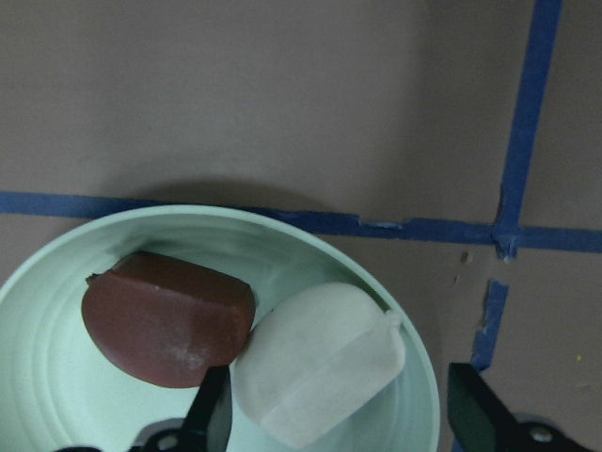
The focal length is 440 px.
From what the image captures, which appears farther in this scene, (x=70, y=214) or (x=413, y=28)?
(x=70, y=214)

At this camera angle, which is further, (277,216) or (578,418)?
(578,418)

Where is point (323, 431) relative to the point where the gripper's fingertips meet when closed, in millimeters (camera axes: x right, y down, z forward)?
(-5, 16, -2)

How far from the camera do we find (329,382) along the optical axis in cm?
15.2

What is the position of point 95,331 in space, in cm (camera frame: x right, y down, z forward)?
(-7.6, 3.8, 15.9)

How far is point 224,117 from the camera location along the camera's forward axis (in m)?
0.172

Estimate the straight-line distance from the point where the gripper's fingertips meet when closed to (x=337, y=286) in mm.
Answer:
35

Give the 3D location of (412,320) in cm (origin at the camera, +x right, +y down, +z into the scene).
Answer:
(4.9, 4.2, 19.6)

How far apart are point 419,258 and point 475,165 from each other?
4.4 cm

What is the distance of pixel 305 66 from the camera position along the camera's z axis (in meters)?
0.165

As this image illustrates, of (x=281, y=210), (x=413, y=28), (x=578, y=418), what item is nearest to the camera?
(x=413, y=28)

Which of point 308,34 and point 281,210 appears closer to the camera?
point 308,34

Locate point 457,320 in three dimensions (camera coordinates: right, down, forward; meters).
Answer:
(0.069, 0.042, 0.196)

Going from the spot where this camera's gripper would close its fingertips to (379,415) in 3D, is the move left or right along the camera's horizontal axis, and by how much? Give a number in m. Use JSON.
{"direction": "right", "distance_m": 0.022}

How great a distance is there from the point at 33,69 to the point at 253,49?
0.087m

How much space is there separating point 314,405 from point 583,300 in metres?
0.128

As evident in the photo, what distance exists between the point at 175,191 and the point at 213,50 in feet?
0.191

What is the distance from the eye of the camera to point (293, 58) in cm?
16.4

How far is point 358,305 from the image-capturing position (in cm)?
15.6

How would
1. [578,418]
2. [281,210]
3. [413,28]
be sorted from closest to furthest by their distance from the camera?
[413,28] < [281,210] < [578,418]

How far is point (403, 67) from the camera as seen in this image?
0.536ft

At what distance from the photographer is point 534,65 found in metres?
0.161

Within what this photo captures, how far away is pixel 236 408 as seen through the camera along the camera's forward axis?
8.08 inches

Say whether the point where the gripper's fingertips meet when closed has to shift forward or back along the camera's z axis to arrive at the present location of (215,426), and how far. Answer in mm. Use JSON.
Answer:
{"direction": "back", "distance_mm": 34}

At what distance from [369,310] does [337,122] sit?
0.073 m

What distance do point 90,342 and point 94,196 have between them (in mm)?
68

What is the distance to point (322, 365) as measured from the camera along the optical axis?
15.0 cm
